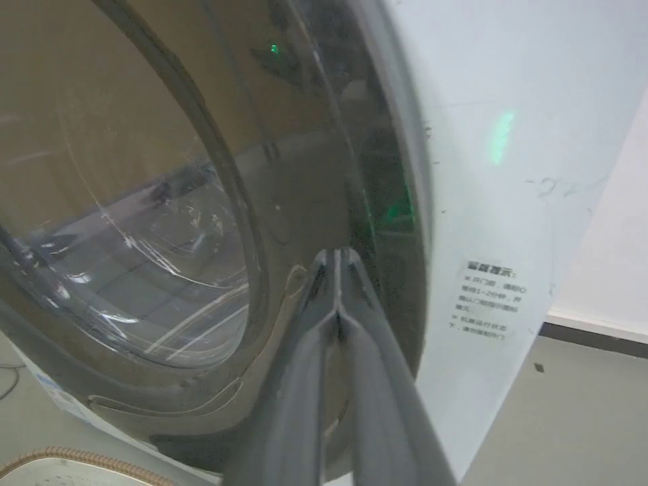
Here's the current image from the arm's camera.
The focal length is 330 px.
- In this picture, how far from the camera is the point at <184, 331> in millimetres? Format: JSON
- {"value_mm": 305}
- in the picture how much farther away the point at <140, 240> is than the point at <570, 84>
Report lengths in millimetres. Format: JSON
- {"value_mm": 219}
- Where along the depth axis is the point at <527, 423>, counting from the camera in millimetres? Format: JSON
- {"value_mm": 581}
- Of the two, the point at <119, 447> and the point at <603, 345>, which one is farther back? Format: JSON
- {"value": "point at <603, 345>"}
- What's the camera's distance to the point at <572, 358> in millimetres? Format: JSON
- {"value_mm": 699}
